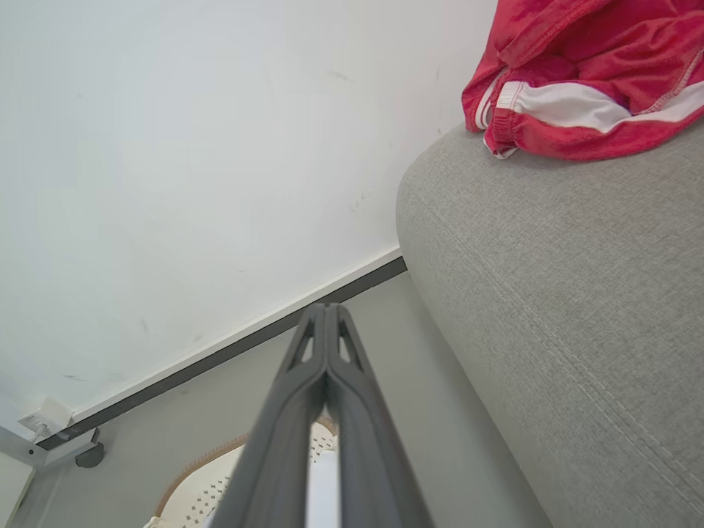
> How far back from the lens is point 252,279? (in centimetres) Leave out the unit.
77.8
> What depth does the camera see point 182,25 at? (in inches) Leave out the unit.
21.2
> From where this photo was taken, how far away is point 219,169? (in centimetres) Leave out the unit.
65.2
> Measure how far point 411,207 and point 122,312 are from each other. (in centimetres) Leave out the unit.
69.4
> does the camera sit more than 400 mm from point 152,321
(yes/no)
yes
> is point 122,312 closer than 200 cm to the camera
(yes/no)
yes
